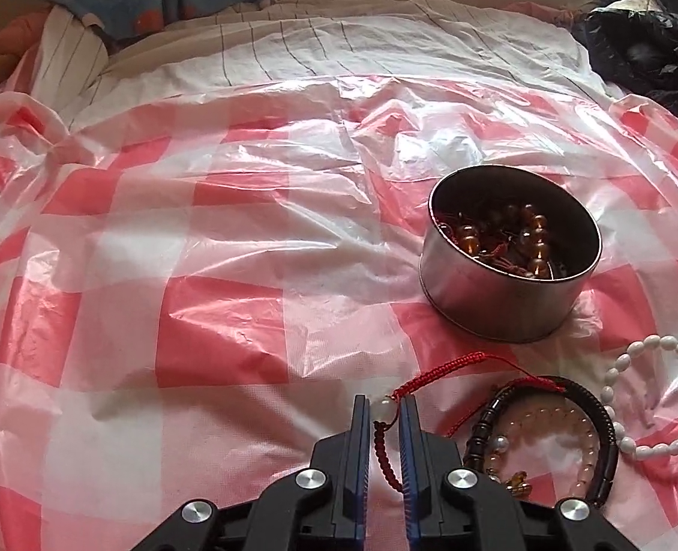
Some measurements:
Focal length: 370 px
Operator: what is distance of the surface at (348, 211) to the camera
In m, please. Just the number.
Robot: 0.219
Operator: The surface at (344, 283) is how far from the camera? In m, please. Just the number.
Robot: 0.192
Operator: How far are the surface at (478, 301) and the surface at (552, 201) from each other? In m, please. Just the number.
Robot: 0.092
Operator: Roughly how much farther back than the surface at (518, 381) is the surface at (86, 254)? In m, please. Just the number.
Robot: 0.023
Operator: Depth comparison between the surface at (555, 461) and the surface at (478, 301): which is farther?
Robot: surface at (478, 301)
